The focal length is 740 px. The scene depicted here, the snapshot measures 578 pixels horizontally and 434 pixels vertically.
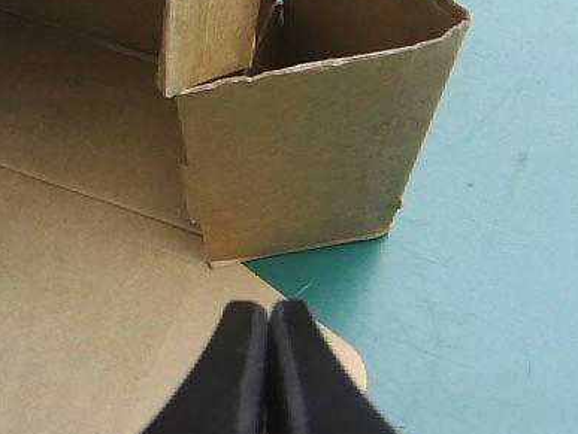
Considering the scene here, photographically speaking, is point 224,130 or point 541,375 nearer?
point 224,130

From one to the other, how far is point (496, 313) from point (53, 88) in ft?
0.917

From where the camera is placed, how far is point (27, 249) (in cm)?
38.4

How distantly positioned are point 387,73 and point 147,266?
175mm

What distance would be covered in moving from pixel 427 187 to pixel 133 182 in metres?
0.165

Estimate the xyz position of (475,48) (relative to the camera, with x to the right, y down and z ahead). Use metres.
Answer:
(0.119, -0.108, 0.470)

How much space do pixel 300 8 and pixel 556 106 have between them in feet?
0.577

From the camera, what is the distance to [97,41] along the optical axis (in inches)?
17.69

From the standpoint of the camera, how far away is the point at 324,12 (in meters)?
0.363

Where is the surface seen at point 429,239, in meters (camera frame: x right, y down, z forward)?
(0.076, 0.012, 0.405)

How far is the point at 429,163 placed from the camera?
1.404 feet

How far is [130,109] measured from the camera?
0.428 m

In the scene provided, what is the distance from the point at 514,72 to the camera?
46.3 centimetres

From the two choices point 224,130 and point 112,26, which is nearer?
point 224,130

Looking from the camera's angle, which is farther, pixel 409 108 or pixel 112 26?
pixel 112 26

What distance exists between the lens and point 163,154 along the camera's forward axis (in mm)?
416

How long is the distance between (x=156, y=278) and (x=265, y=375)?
29.0cm

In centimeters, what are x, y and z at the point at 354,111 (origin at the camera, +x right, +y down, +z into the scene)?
(2.6, -4.2, 29.0)

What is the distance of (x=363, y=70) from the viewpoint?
26.9 centimetres

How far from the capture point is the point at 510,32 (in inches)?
18.81

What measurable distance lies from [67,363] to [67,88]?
6.52 inches
